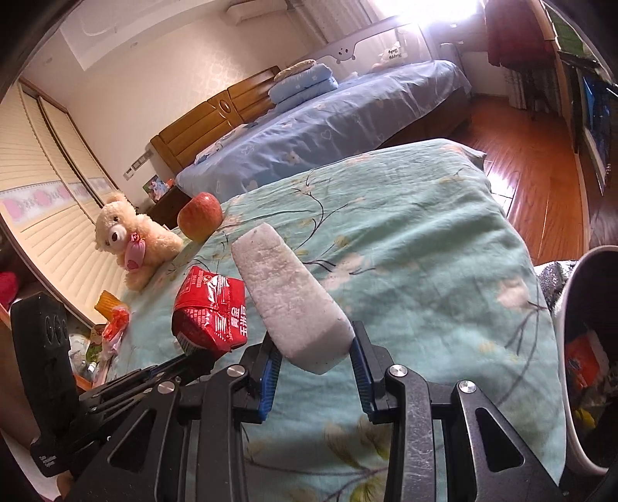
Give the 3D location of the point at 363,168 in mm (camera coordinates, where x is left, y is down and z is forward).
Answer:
(-69, -134, 307)

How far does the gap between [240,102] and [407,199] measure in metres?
2.793

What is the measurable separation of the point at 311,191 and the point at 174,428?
12.95 inches

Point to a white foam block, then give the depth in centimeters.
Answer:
(290, 297), 9.7 centimeters

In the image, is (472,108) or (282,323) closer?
(282,323)

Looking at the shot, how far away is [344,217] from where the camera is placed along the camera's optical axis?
25.7 centimetres

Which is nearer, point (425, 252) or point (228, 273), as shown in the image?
point (425, 252)

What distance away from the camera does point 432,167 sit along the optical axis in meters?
0.242

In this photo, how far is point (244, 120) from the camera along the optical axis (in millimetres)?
2246

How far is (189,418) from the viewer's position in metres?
0.061

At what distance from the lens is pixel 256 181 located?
0.603m

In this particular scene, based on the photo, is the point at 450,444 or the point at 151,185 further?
the point at 151,185

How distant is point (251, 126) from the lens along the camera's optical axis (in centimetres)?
194.7

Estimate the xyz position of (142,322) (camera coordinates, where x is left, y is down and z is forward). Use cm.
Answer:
(30.3, 10.1, 33.3)

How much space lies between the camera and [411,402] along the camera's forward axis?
6.0cm

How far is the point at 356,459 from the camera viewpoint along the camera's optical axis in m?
0.097

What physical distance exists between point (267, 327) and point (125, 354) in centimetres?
39.3

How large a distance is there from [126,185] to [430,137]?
2718 millimetres
